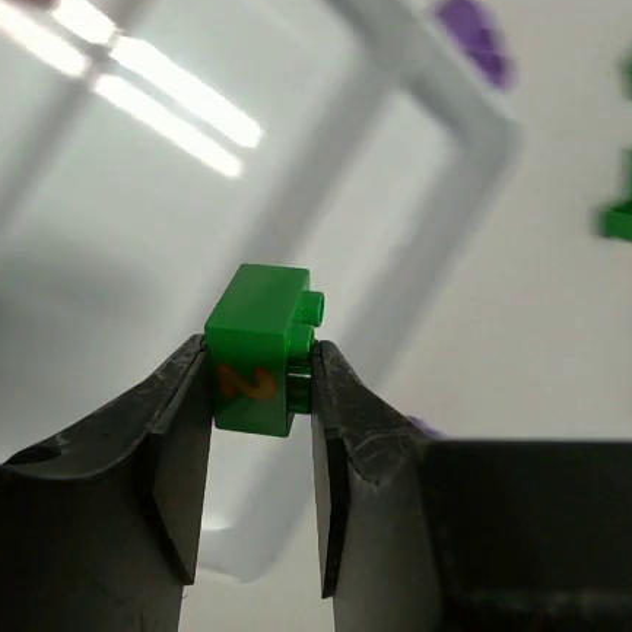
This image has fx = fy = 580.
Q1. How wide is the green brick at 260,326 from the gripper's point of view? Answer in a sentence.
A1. A gripper closing on the green brick at 260,326 needs an opening of about 24 mm.

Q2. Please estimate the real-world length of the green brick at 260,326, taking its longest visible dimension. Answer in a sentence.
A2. The longest measurement of the green brick at 260,326 is around 44 mm.

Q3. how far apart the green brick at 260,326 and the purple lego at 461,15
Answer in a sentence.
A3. The actual distance between the green brick at 260,326 and the purple lego at 461,15 is close to 238 mm.

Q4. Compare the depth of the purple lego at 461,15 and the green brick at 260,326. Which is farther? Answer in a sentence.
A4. Of the purple lego at 461,15 and the green brick at 260,326, the camera is farther from the purple lego.

